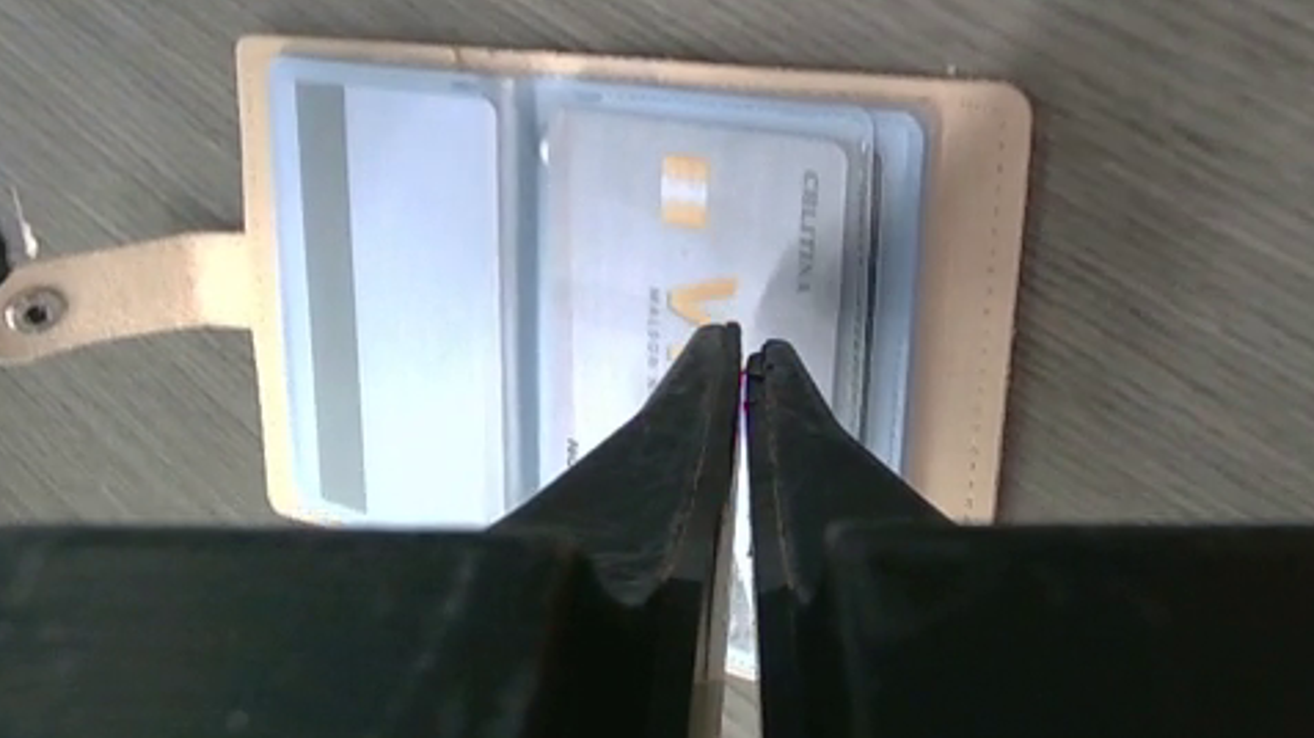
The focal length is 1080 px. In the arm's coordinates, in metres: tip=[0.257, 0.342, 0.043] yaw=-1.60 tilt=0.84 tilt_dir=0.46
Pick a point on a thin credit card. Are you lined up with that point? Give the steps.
Thin credit card: at (684, 227)
Spot straight below the gripper: (793, 330)
Offset right in the picture ≈ -0.018 m
Offset up in the picture ≈ 0.014 m
Picture right, in the arm's axes = (cos(yaw), sin(yaw)) = (cos(-1.60), sin(-1.60)) = (-0.029, -1.000)
Picture up, in the arm's axes = (-sin(yaw), cos(yaw)) = (1.000, -0.029)
Move = offset right × picture right + offset up × picture up = -0.018 × (-0.029, -1.000) + 0.014 × (1.000, -0.029) = (0.015, 0.018) m
New position = tip + move = (0.257, 0.342) + (0.015, 0.018) = (0.272, 0.360) m
Length of the move = √(0.015² + 0.018²) = 0.023 m
Lined up (within 0.02 m)? 0.023 ≥ 0.02, so no
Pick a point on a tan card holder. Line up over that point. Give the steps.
Tan card holder: at (199, 282)
Spot straight below the gripper: (793, 330)
Offset right in the picture ≈ -0.141 m
Offset up in the picture ≈ -0.007 m, after correcting for the viewing angle (in raw pixels, the point is above the landing spot)
Picture right, in the arm's axes = (cos(yaw), sin(yaw)) = (cos(-1.60), sin(-1.60)) = (-0.029, -1.000)
Picture up, in the arm's axes = (-sin(yaw), cos(yaw)) = (1.000, -0.029)
Move = offset right × picture right + offset up × picture up = -0.141 × (-0.029, -1.000) + (-0.007) × (1.000, -0.029) = (-0.003, 0.141) m
New position = tip + move = (0.257, 0.342) + (-0.003, 0.141) = (0.254, 0.483) m
Length of the move = √((-0.003)² + 0.141²) = 0.141 m
Lined up already (within 0.02 m)? 0.141 ≥ 0.02, so no
